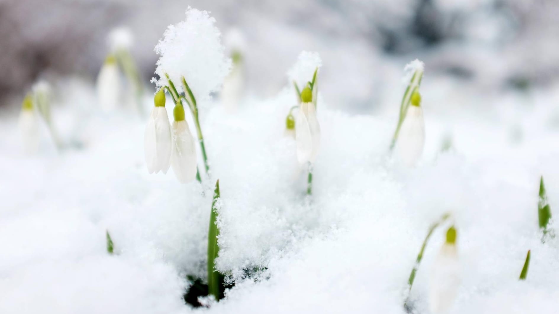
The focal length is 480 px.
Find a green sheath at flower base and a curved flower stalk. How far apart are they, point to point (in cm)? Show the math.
Green sheath at flower base: pixel (214, 249), depth ≈ 14.5 cm
Curved flower stalk: pixel (419, 258), depth ≈ 12.9 cm
Difference in the image plane ≈ 5.7 cm
Depth difference = 14.5 - 12.9 = 1.6 cm
Distance = sqrt(difference in the image plane^2 + depth difference^2) = sqrt(5.7^2 + 1.6^2) = 5.9 cm
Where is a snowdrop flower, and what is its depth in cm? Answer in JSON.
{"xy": [158, 137], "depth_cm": 13.5}
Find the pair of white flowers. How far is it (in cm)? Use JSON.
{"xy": [169, 142], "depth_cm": 13.7}
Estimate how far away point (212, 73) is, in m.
0.155
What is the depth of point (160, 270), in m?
0.149
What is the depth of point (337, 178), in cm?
18.0
